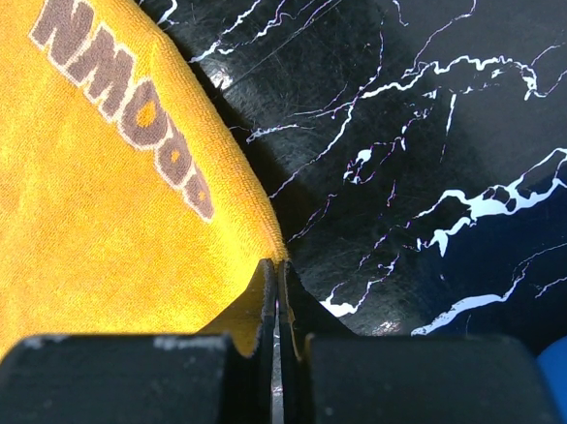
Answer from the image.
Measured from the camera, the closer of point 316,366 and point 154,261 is point 316,366.
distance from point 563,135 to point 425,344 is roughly 7 in
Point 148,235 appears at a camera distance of 8 in.
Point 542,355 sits 7 in from the camera.
